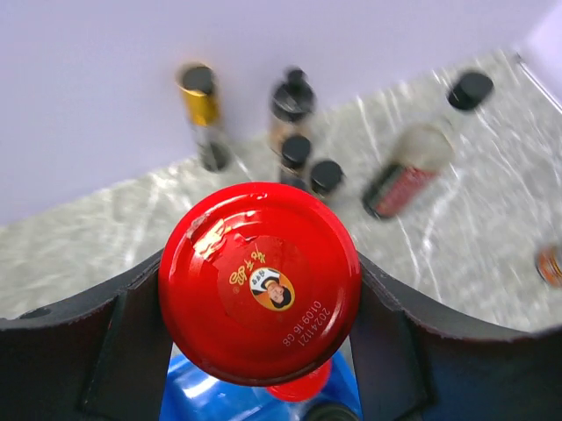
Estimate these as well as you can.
### Quick one: is the red-capped jar at column 260, row 282 under 100mm wide? (Y/N)
Y

### What is the depth value of the tall sauce bottle at column 424, row 151? I need it in mm.
Approximately 354mm

